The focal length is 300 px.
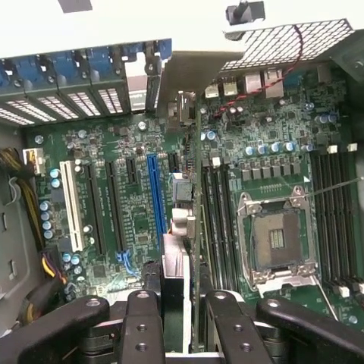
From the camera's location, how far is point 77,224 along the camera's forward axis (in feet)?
0.90

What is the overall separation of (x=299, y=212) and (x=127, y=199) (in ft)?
0.57

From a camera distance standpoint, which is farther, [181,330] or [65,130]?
[65,130]

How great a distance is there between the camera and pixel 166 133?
29.6cm

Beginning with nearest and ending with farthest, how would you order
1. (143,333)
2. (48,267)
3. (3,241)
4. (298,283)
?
(143,333)
(3,241)
(48,267)
(298,283)

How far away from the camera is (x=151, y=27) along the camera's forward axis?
143 mm

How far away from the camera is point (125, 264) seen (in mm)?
284

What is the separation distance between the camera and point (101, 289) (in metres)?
0.29

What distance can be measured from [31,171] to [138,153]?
3.97 inches

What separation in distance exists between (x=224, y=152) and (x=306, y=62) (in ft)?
0.35

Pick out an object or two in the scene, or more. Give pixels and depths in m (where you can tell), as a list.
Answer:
- motherboard (125, 220): 0.293 m
- CPU socket (273, 239): 0.313 m
- gpu (181, 228)

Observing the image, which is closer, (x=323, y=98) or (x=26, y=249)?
(x=26, y=249)

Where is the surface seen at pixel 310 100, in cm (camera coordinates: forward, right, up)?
(31.4, 13.0, 8.3)

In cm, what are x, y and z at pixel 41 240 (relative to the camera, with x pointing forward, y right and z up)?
(27.9, -13.7, -5.6)

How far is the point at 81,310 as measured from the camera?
0.307ft

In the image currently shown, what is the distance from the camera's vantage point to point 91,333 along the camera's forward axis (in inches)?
3.62

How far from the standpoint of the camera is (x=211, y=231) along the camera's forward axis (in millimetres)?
302

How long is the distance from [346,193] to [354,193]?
11 millimetres
